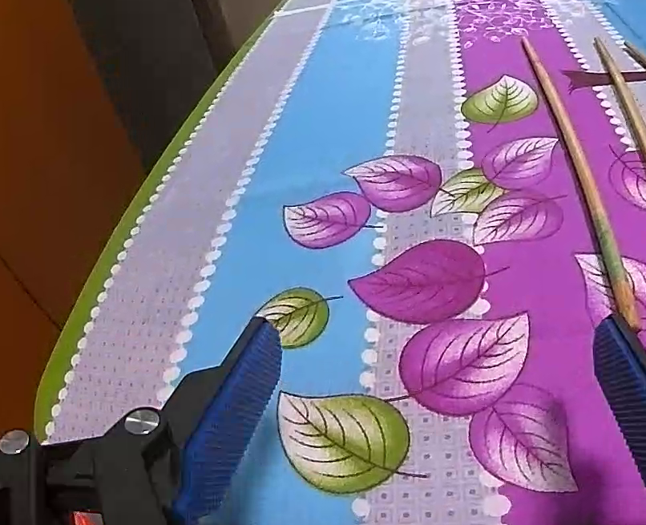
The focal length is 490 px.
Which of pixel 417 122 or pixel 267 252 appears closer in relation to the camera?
pixel 267 252

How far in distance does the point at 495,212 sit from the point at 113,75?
966mm

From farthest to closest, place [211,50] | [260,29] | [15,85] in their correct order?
[211,50] → [15,85] → [260,29]

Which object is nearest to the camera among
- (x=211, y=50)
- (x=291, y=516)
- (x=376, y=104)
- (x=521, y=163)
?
(x=291, y=516)

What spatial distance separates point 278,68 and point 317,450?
0.300 m

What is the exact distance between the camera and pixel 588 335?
144mm

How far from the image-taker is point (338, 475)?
0.141 metres

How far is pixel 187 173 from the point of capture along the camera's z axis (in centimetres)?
28.6

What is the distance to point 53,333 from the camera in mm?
703

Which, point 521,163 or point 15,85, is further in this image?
point 15,85

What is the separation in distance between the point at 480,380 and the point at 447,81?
0.200 m

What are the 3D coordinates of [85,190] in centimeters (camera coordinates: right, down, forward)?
(-43.6, -11.1, 81.4)

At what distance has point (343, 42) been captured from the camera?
0.368 m

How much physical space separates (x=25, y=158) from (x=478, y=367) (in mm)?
757

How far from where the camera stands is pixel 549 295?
0.160 metres

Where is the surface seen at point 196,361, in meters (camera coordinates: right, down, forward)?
(-0.051, 0.040, 0.188)

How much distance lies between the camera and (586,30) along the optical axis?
285 millimetres

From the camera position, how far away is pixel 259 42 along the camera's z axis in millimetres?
418

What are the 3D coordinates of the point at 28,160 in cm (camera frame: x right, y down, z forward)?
(-47.6, -13.4, 67.1)

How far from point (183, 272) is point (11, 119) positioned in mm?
622

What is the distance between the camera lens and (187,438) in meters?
0.079

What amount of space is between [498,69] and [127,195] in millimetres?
836

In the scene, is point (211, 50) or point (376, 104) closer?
point (376, 104)
